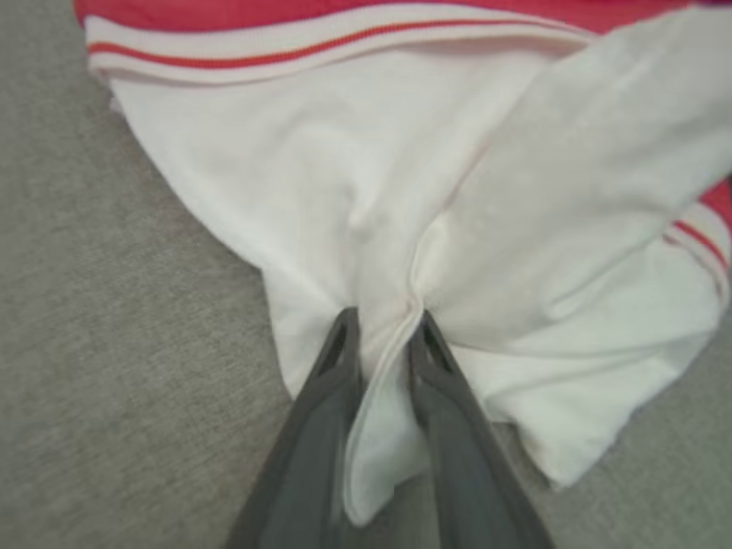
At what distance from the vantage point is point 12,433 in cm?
7.7

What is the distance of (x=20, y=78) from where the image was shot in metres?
0.110

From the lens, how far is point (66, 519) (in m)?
0.072

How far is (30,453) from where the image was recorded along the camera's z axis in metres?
0.077

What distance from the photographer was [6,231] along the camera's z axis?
0.095 metres

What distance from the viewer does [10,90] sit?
0.354ft

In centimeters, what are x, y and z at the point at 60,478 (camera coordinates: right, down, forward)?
(-6.3, 4.2, 7.7)

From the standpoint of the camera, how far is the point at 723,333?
4.35 inches

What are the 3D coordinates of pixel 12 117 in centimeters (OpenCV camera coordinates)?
(-9.6, -4.3, 10.5)

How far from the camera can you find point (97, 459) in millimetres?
80

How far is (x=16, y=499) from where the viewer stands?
2.82 inches

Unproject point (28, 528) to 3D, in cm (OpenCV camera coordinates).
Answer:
(-6.4, 4.8, 6.9)
